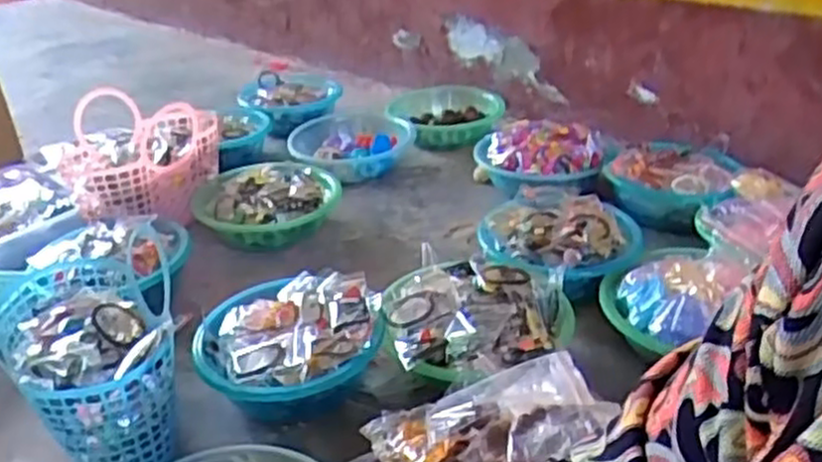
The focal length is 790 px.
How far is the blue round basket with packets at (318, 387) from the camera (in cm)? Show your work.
Edge pixels: (204, 317), (354, 388)
Real size: about 20.1 cm
Apparent size = sqrt((354 - 204)^2 + (388 - 317)^2) = 166 px
Depth = focal length * real size / apparent size = 790 * 20.1 / 166 = 95.7 cm
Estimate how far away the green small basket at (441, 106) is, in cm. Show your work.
Edge pixels: (386, 114), (504, 100)
Real size: about 24.2 cm
Apparent size = sqrt((504 - 386)^2 + (114 - 100)^2) = 119 px
Depth = focal length * real size / apparent size = 790 * 24.2 / 119 = 160.7 cm
